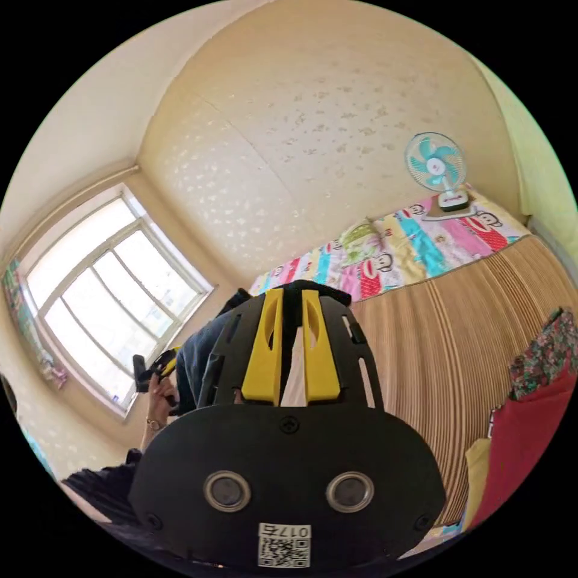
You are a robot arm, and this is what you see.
Find the distance between the point at 404,293 and the camera.
[1] 4.4 ft [2] 9.4 ft [3] 2.0 ft
=> [3]
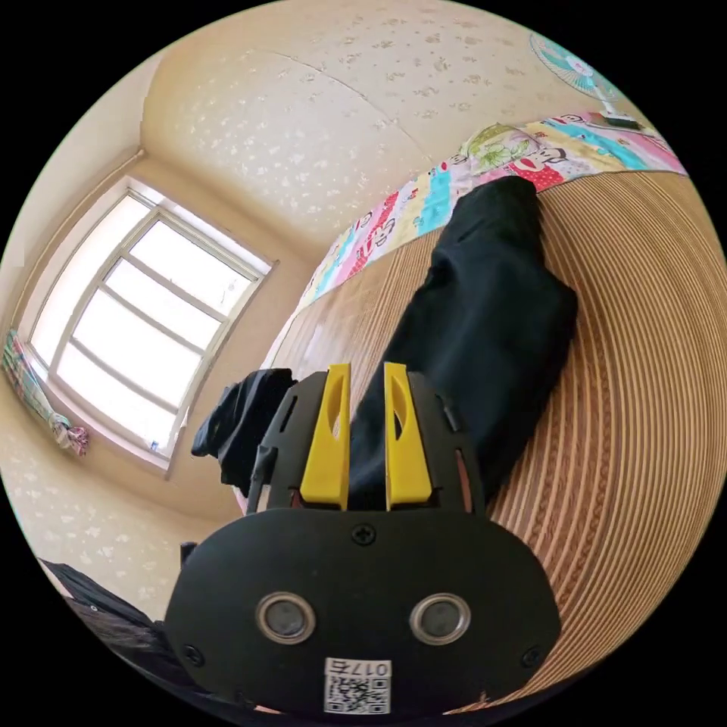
Find the distance between the point at 195,382 and the camera.
[1] 7.8 ft [2] 4.6 ft
=> [2]
